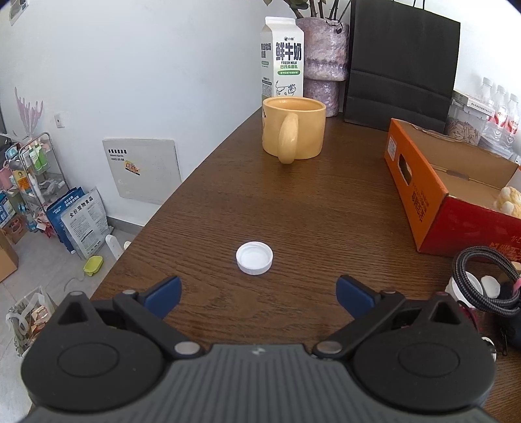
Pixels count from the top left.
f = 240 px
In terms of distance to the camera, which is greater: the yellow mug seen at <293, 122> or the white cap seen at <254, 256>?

The yellow mug sits farther back.

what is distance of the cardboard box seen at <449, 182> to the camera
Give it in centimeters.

Looks like 32.0 cm.

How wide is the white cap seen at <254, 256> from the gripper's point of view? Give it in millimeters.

Approximately 30 mm.

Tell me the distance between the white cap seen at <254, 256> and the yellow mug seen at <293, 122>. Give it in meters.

My estimate is 0.183 m.

